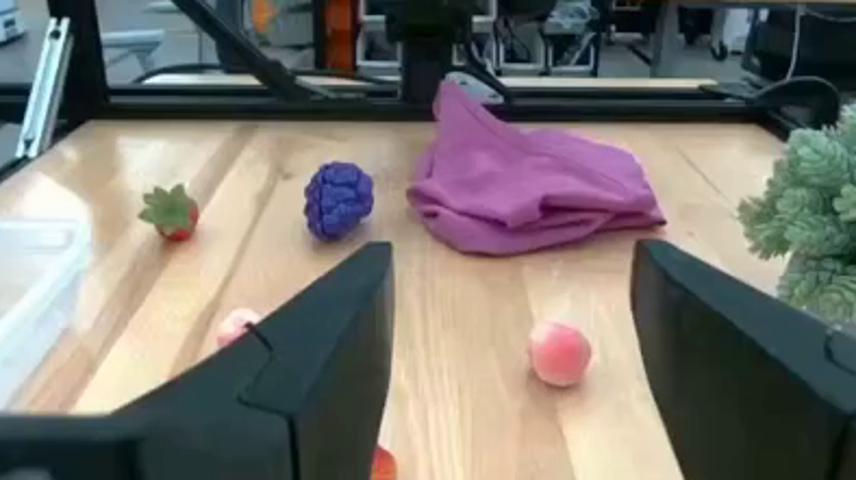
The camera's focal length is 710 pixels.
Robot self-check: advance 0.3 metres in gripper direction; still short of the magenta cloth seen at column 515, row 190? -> yep
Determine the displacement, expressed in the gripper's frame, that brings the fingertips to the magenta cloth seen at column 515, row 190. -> 0.039 metres to the right, then 0.157 metres down, then 0.390 metres forward
